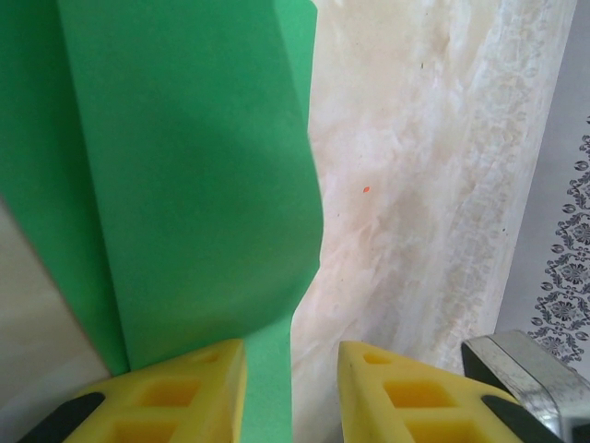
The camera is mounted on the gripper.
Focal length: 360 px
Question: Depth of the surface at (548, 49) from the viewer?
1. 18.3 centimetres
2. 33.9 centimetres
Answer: 2. 33.9 centimetres

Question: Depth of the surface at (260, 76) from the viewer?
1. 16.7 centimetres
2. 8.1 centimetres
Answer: 2. 8.1 centimetres

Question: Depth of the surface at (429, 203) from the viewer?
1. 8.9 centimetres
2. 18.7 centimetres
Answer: 2. 18.7 centimetres

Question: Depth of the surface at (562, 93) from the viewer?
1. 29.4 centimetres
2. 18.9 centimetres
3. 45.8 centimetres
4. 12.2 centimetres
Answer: 3. 45.8 centimetres

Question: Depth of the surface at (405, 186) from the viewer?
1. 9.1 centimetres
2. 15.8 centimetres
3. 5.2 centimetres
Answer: 2. 15.8 centimetres

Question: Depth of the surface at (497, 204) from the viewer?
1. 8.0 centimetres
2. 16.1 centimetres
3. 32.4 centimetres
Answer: 3. 32.4 centimetres

